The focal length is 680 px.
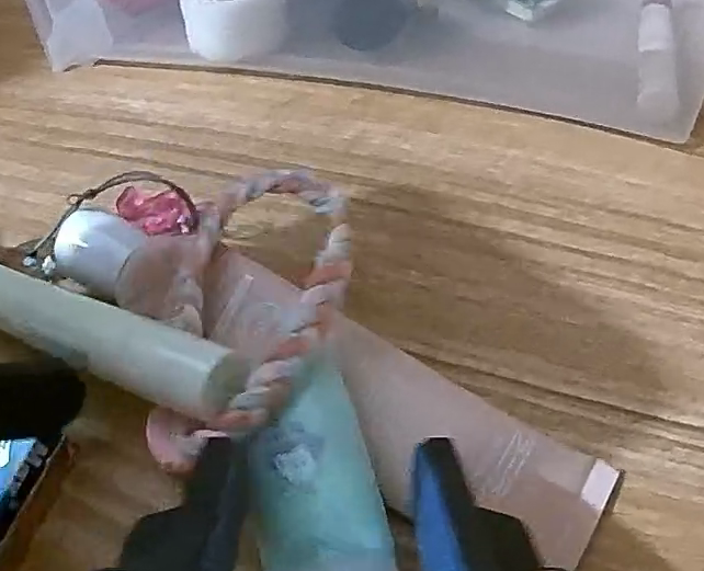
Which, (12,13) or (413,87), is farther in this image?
(12,13)

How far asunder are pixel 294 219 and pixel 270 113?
2.18 inches

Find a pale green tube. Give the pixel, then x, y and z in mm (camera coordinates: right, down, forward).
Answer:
[93, 334], at (-55, 10, 137)

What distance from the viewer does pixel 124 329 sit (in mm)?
136

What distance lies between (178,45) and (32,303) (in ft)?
0.45

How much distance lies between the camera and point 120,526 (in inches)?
5.28

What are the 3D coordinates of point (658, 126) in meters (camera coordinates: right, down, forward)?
(0.103, -0.053, 0.206)

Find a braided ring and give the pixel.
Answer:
(302, 323)

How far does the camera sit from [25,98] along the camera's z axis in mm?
252

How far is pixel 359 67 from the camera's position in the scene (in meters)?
0.23

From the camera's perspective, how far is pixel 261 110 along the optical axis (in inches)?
9.10

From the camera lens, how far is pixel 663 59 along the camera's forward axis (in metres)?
0.19

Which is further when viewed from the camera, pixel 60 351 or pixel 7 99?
pixel 7 99

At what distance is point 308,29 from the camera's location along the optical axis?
0.727ft

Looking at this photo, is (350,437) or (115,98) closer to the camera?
(350,437)

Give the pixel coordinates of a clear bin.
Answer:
(389,6)

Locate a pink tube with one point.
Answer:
(444,422)

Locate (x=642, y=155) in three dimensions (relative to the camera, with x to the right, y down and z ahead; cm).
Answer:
(9.5, -4.3, 20.6)

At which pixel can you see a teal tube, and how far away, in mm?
[329,543], 113 mm

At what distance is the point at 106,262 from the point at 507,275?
0.332ft

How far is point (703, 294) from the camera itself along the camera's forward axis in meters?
0.17

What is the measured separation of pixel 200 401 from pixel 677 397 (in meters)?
0.11
